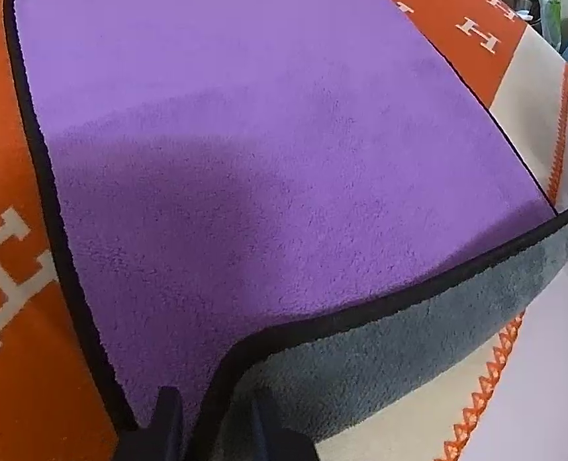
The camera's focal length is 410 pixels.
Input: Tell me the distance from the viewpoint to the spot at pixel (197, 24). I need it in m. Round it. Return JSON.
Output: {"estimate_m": 0.22}
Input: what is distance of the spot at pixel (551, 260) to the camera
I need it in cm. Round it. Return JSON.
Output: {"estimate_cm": 19}
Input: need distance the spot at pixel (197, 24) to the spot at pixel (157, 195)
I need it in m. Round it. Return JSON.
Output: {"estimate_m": 0.12}
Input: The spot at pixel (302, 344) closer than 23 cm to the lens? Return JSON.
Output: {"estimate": true}
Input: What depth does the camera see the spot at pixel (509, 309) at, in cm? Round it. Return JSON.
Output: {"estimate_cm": 18}
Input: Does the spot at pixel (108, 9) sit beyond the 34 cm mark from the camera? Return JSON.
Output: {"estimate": false}
